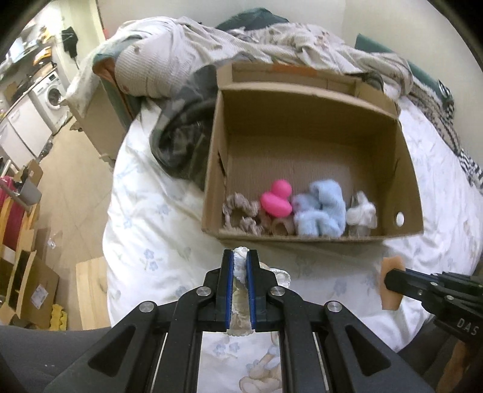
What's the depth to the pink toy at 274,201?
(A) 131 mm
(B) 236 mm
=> B
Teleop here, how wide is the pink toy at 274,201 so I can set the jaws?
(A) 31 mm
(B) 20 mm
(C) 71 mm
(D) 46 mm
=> D
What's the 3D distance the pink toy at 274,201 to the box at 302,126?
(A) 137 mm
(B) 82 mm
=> A
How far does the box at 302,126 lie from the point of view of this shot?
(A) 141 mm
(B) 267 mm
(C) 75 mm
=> B
